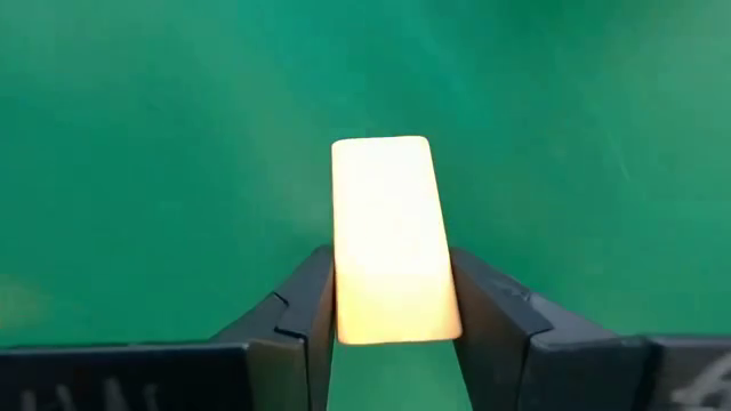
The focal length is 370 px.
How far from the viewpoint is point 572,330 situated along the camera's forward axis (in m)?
0.059

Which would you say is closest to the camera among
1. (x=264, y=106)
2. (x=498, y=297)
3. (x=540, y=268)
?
(x=498, y=297)

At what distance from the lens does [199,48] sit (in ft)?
0.606

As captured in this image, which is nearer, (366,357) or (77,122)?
(366,357)

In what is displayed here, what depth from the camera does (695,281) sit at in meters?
0.145

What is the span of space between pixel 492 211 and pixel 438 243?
0.076m

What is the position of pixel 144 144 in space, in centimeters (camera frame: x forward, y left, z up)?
(18.6, 11.1, 2.9)

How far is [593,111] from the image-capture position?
0.155m

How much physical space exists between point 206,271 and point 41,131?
0.121 m

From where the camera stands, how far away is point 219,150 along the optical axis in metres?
0.180

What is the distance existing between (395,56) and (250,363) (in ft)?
0.511

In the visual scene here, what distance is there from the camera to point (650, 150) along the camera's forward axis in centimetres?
15.1

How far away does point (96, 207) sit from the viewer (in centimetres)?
18.8

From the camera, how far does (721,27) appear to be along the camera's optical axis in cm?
15.0

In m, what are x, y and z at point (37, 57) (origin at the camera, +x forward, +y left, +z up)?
(0.199, 0.177, 0.078)

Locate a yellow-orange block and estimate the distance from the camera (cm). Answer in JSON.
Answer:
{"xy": [386, 233], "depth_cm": 9.5}

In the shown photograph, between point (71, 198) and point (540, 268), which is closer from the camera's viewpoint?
point (540, 268)

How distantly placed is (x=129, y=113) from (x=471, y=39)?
17.2cm
